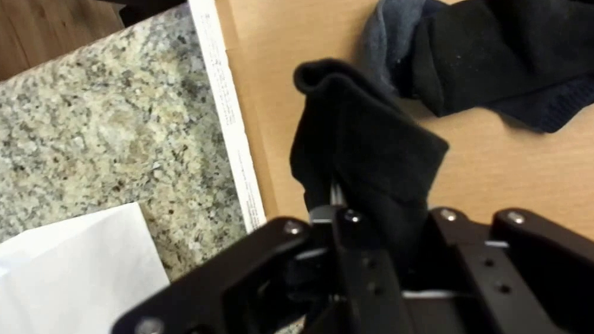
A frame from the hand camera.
Estimate depth: the point at (72, 264). Measure in cm. Roughly is fine. Say it as you would aloud.
thirty-four centimetres

Can you tell me which is farther away, the point at (368, 203) or the point at (218, 263)?
the point at (368, 203)

Please compute the straight-line distance between the point at (368, 203) and the point at (72, 264). Measure in cm. Roughly is fine. Say it as you would aloud.
twenty-nine centimetres

depth check: the point at (399, 245) beyond the point at (120, 22)?
nope

The point at (184, 100) and the point at (218, 263): distance in cm? Roughly is fine. Say it as you would aloud.
thirty-one centimetres

depth from camera for the point at (184, 100)
Measure in cm. Roughly is fine. Say it as you would aloud.
thirty-nine centimetres

How far back from the lens is the point at (108, 325) in cm? Roughly is fine. Say it as you would aloud.
thirty-five centimetres

